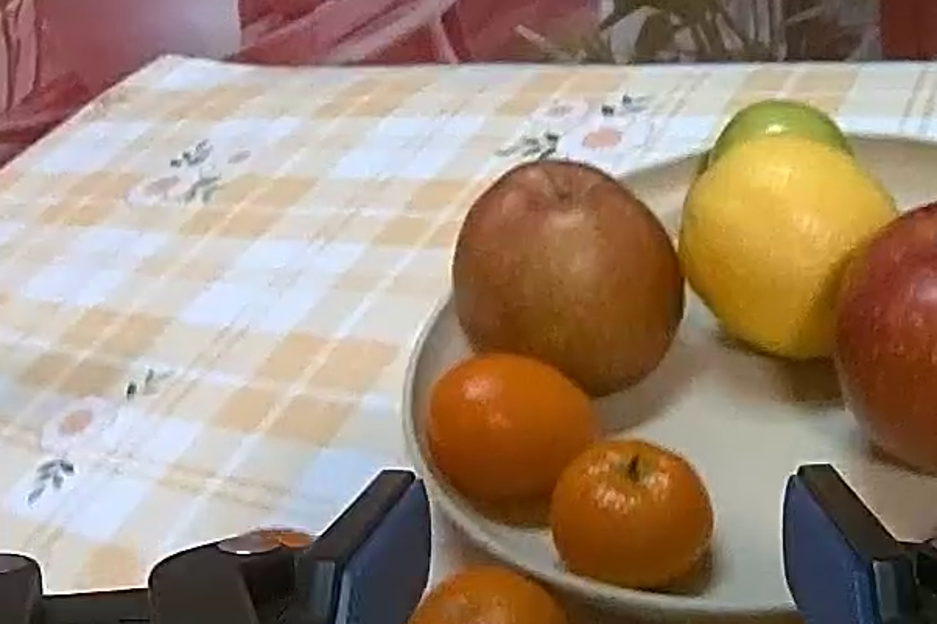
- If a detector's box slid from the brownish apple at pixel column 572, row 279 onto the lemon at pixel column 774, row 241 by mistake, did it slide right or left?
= right
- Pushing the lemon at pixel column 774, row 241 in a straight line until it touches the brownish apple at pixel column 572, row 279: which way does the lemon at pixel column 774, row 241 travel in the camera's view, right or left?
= left
